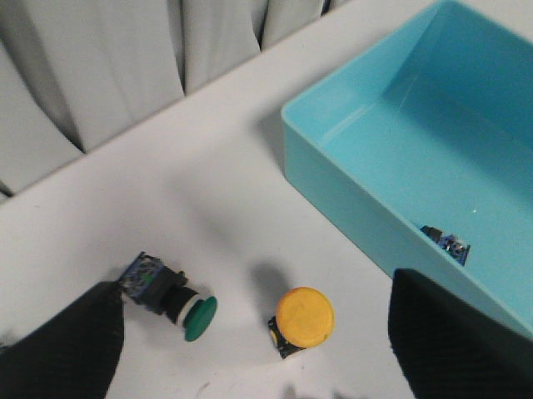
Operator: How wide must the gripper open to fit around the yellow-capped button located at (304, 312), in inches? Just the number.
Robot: 1.5
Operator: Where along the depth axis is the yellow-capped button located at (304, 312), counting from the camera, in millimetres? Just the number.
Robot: 274
